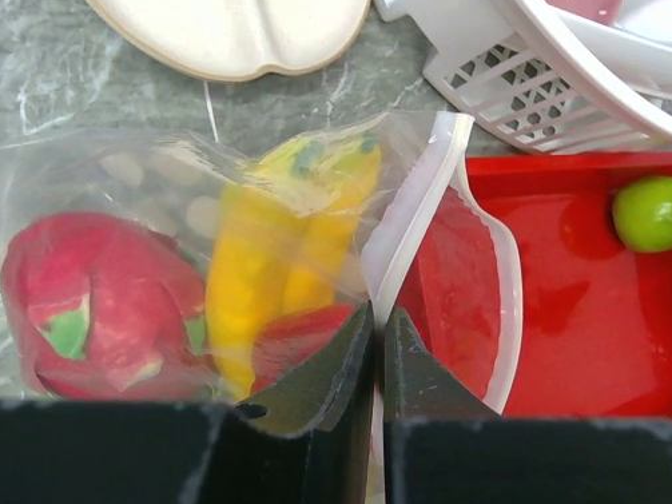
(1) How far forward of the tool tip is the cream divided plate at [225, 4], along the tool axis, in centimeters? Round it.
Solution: about 27 centimeters
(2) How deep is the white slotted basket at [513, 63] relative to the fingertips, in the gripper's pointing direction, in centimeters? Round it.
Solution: about 26 centimeters
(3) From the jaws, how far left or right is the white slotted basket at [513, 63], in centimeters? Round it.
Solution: 8 centimeters to the right
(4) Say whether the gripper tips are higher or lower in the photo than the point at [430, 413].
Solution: higher
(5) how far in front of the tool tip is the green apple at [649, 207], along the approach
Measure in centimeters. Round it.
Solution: about 27 centimeters
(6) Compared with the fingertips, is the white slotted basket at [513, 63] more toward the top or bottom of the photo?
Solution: top
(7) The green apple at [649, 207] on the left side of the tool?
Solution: no
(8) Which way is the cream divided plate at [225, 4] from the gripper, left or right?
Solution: left
